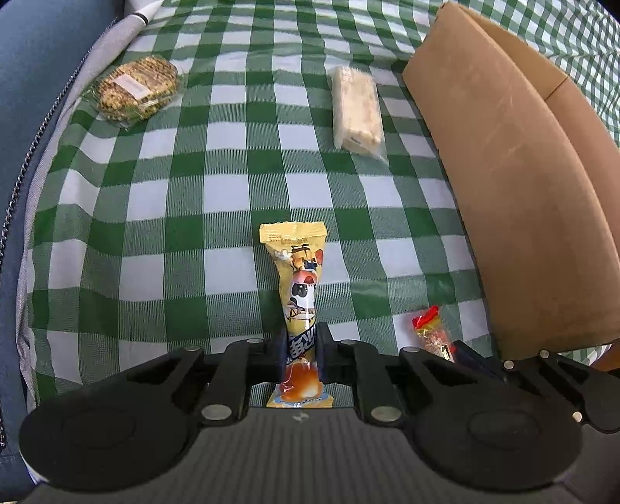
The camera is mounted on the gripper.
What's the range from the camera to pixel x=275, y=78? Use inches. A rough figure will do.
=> approx. 10 inches
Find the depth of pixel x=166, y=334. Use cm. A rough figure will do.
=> approx. 16 centimetres
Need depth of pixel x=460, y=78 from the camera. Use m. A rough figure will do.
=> approx. 0.20 metres
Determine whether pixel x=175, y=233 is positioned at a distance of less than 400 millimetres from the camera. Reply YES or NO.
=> YES
